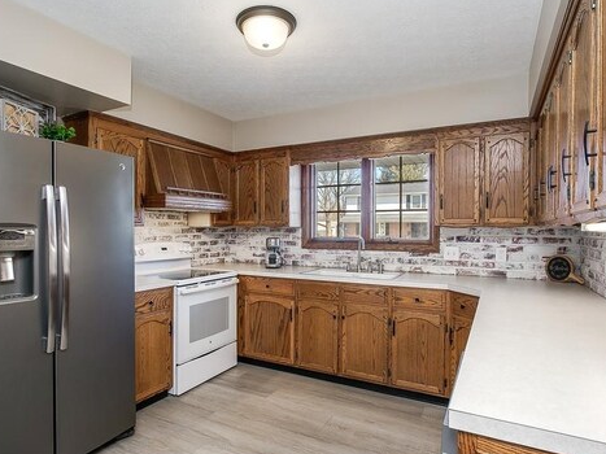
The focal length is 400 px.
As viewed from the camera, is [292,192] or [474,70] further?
[292,192]

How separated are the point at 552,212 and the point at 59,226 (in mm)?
2594

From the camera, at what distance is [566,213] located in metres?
1.81

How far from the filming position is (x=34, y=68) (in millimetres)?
2071

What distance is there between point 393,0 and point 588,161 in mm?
1333

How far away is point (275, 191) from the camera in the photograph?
406 cm

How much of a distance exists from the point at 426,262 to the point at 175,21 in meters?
2.76

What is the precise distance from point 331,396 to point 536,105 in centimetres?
260

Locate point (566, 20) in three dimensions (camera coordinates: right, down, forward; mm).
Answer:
(1078, -853, 1742)

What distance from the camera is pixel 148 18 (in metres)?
2.23

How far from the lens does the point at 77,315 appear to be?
6.73 ft

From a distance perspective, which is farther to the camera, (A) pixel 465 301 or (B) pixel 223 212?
(B) pixel 223 212

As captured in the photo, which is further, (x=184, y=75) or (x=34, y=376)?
(x=184, y=75)

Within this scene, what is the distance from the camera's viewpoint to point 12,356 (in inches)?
69.6

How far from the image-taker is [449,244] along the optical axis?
3.58 m

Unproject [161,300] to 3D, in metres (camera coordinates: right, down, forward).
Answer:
(-1.08, 0.56, 2.93)

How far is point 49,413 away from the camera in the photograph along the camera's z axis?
6.28 feet

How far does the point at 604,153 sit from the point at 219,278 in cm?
289

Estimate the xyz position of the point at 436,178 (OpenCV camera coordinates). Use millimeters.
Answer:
(1110, -407, 3451)

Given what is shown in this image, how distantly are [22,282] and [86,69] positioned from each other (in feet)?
4.42

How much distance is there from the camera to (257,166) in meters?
4.16

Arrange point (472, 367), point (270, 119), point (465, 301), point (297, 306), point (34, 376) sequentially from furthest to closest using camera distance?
1. point (270, 119)
2. point (297, 306)
3. point (465, 301)
4. point (34, 376)
5. point (472, 367)

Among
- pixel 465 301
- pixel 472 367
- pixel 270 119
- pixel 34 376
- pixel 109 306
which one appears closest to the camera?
pixel 472 367
